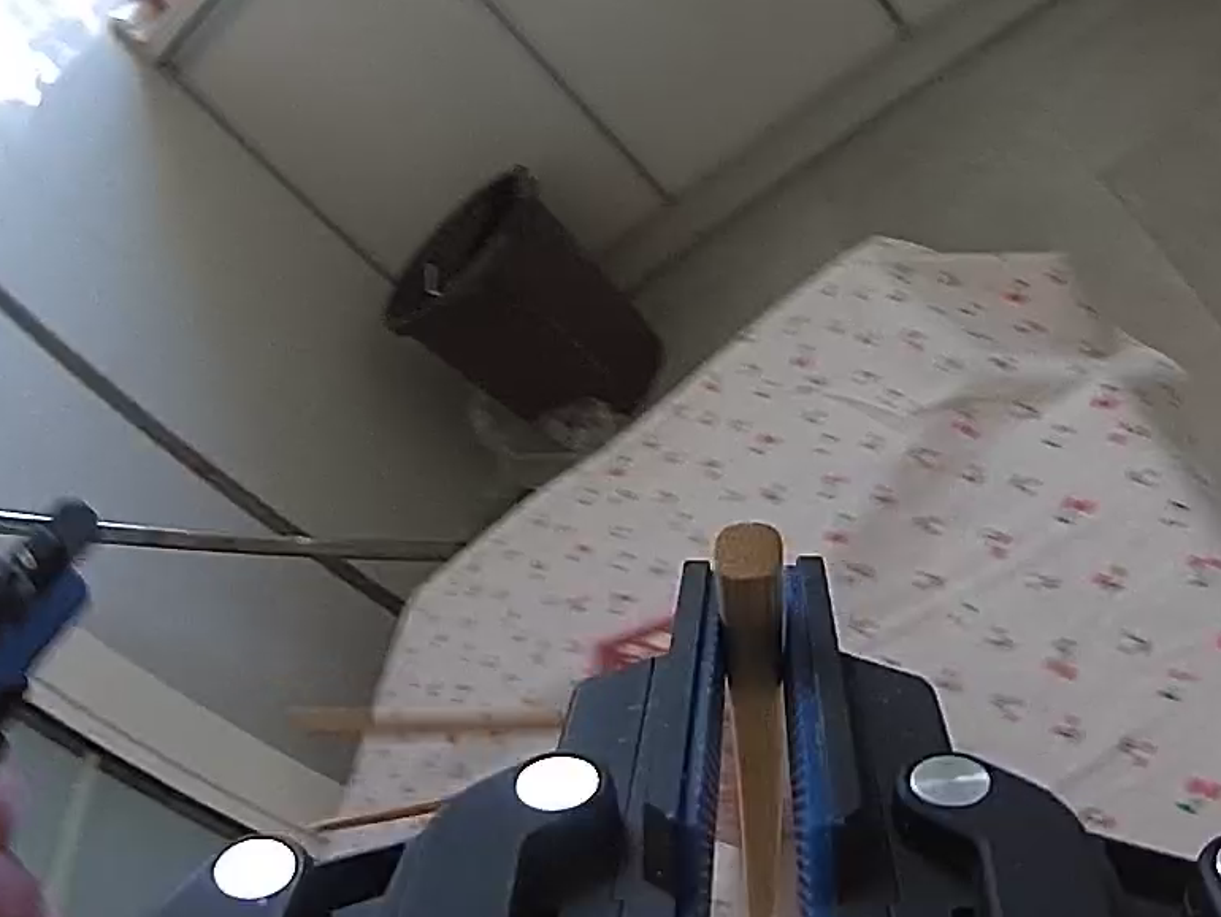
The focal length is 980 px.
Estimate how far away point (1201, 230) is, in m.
0.845
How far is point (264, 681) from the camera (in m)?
0.814
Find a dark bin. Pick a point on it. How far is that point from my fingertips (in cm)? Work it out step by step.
Where the fingertips would meet: at (761, 625), depth ~ 12.9 cm
Dark bin: at (501, 291), depth ~ 109.7 cm
Ahead = object depth - fingertip depth = 109.7 - 12.9 = 96.8 cm
Right of the fingertips ~ -29.0 cm
Down from the fingertips ~ -11.0 cm
Straight-line distance = sqrt(ahead**2 + right**2 + down**2) = sqrt(96.8**2 + (-29.0)**2 + (-11.0)**2) = 101.6 cm
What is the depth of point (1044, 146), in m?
1.077
